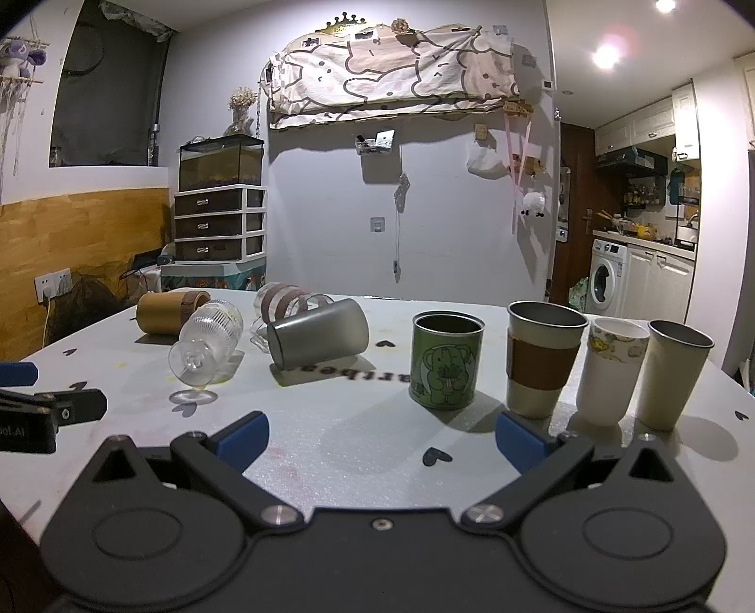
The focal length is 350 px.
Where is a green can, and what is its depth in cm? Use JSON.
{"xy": [447, 339], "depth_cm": 32.0}
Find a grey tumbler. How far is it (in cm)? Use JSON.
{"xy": [334, 330], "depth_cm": 41.4}
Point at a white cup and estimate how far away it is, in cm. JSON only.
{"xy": [617, 343], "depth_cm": 26.3}
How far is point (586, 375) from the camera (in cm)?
30.1
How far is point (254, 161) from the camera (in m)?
1.193
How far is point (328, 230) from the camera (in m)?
1.314
